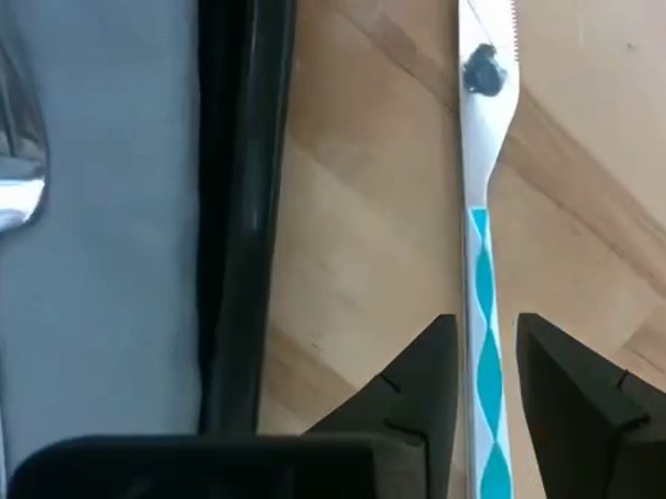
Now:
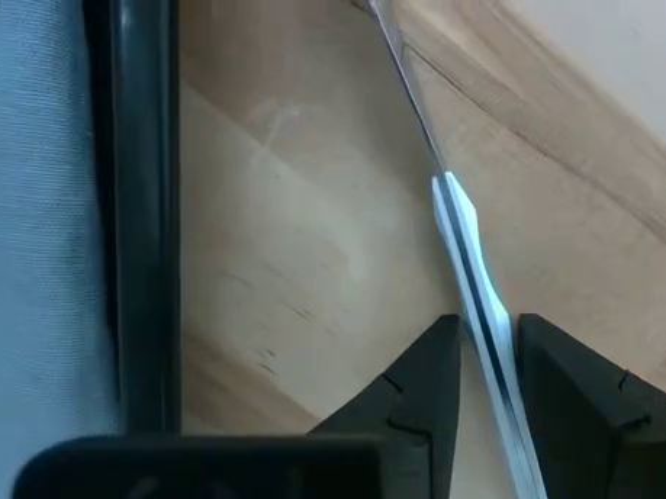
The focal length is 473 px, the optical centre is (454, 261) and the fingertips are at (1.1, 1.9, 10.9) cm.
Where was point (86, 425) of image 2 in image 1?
[172, 403]
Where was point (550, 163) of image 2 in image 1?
[544, 198]
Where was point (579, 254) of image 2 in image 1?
[561, 267]
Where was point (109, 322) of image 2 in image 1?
[202, 303]
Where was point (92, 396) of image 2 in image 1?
[177, 379]
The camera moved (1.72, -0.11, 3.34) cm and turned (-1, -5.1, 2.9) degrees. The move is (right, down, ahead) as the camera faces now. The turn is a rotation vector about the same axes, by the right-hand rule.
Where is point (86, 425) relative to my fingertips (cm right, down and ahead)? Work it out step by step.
Match in image 1: (172, 403)
Lens distortion: small
Corrected for the turn = (172, 403) rotated by (1, 5.1, -2.9) degrees = (234, 400)
Shift in x = 234 − 86 = 148 px
Pixels from centre = 234 − 454 = -220 px
Depth = (focal length × move right − pixels from centre × move ahead) / shift = (473 × 1.72 − (-220) × 3.34) / 148 = (813.56 − (-734.8)) / 148 = 1548.36 / 148 = 10.5 cm
Right of the camera = (x − centre x) × depth / focal length = (86 − 454) × 10.5 / 473 = -8.2 cm
Down from the camera = (y − centre y) × depth / focal length = (425 − 261) × 10.5 / 473 = 3.6 cm
From the fingertips = (right, down, depth) − fingertips = (-8.2, 3.6, 10.5) − (1.1, 1.9, 10.9) = (-9.3, 1.7, -0.4) cm
Between the fingers? no
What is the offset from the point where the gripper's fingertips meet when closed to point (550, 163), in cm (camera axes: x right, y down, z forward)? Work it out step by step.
Match in image 1: (544, 198)
Lens distortion: small
Corrected for the turn = (544, 198) rotated by (1, 5.1, -2.9) degrees = (585, 182)
Shift in x = 585 − 550 = 35 px
Pixels from centre = 585 − 454 = 131 px
Depth = (focal length × move right − pixels from centre × move ahead) / shift = (473 × 1.72 − 131 × 3.34) / 35 = (813.56 − 437.54) / 35 = 376.02 / 35 = 10.7 cm
Right of the camera = (x − centre x) × depth / focal length = (550 − 454) × 10.7 / 473 = 2.2 cm
Down from the camera = (y − centre y) × depth / focal length = (163 − 261) × 10.7 / 473 = -2.2 cm
From the fingertips = (right, down, depth) − fingertips = (2.2, -2.2, 10.7) − (1.1, 1.9, 10.9) = (1.1, -4.1, -0.2) cm
Between the fingers? no
